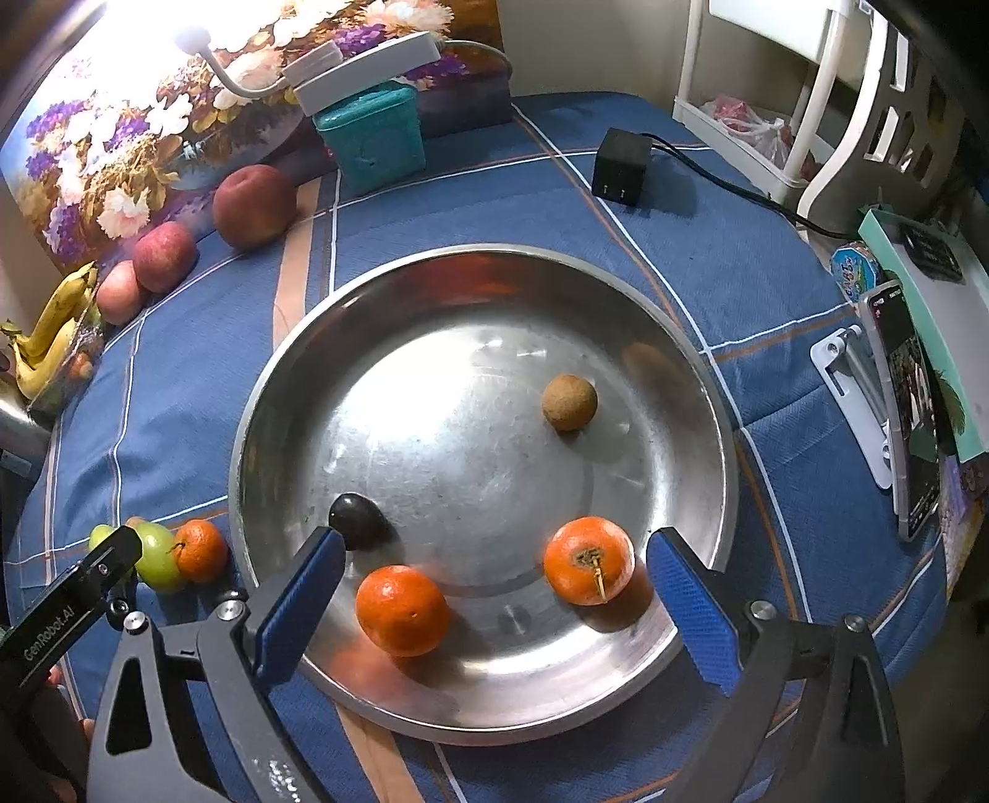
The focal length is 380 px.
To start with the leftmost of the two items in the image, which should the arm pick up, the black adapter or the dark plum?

the dark plum

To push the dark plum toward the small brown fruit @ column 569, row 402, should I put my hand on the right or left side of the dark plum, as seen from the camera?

left

